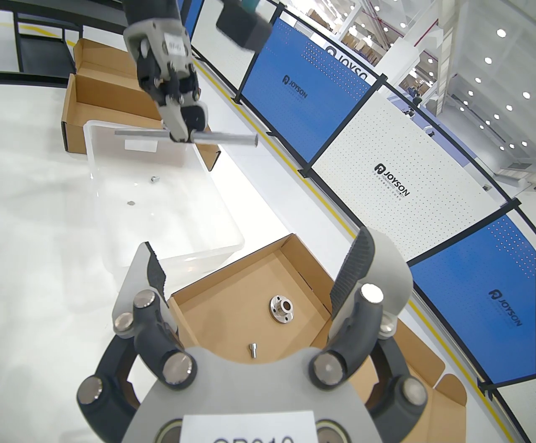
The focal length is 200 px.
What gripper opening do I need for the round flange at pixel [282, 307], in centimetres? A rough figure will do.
About 5 centimetres across.
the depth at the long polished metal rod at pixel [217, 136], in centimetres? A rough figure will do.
Looks like 26 centimetres.
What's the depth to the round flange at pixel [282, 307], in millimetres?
The camera is 373 millimetres from the round flange at pixel [282, 307].
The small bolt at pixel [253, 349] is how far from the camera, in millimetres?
It's 312 millimetres away.
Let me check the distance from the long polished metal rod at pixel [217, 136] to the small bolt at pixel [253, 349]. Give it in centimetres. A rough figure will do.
My estimate is 32 centimetres.
